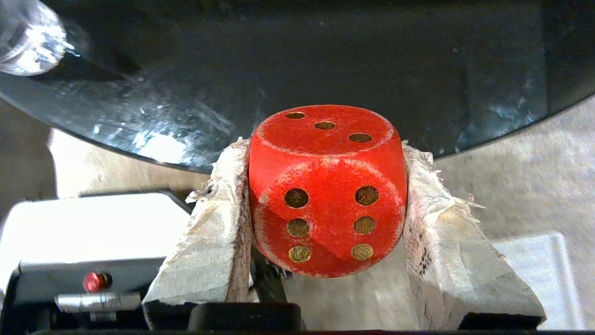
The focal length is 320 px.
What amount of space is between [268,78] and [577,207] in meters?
0.74

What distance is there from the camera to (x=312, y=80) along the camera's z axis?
0.869ft

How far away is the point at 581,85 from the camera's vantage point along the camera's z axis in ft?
0.82

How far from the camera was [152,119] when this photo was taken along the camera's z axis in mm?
272

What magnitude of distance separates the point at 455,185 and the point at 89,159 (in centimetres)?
84.2

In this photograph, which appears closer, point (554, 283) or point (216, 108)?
point (216, 108)

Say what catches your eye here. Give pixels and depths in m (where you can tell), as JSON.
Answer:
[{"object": "black round table", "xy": [296, 66], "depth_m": 0.267}, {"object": "red die", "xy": [328, 188]}]

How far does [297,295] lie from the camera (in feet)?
2.28

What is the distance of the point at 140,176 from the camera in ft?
2.39

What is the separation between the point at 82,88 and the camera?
27.9 centimetres

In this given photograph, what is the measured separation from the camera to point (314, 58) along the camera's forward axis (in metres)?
0.27

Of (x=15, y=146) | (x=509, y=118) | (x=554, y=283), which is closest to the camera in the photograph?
(x=509, y=118)

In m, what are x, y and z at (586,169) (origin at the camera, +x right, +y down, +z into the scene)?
(0.606, 0.003, 0.655)

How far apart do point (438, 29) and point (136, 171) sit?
2.277ft

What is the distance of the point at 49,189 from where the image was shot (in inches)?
29.34

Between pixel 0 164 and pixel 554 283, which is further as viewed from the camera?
pixel 0 164

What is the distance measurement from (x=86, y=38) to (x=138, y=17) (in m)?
0.05

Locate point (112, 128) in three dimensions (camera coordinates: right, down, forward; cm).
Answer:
(-16.3, -3.4, 27.4)
